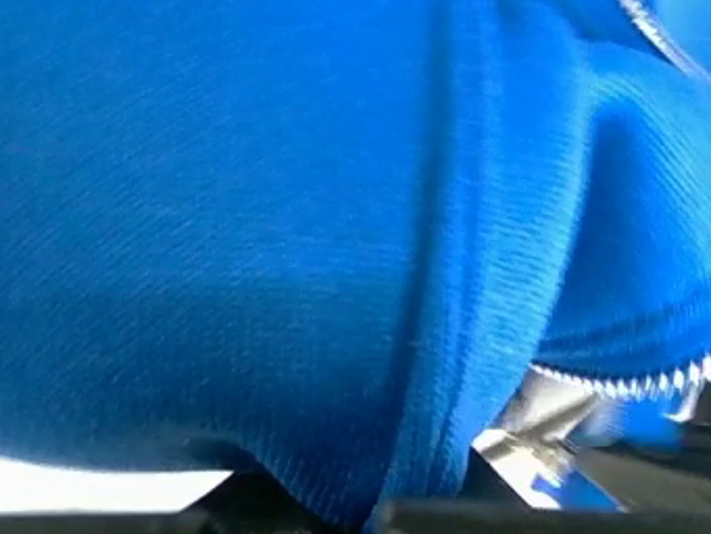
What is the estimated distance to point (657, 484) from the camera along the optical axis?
0.720ft

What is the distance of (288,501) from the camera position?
8.3 cm

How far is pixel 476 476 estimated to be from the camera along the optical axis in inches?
3.54

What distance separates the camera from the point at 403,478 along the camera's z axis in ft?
0.27

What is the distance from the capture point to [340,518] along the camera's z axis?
8.0 cm

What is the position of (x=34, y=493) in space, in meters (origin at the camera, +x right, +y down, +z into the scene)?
(-0.084, 0.060, 0.221)

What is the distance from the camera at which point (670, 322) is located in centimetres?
9.6

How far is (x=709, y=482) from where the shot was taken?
208mm

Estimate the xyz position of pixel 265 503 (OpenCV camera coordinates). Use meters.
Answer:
(-0.009, 0.024, 0.083)

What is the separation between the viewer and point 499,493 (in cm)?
8.3

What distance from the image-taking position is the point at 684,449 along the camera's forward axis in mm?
219
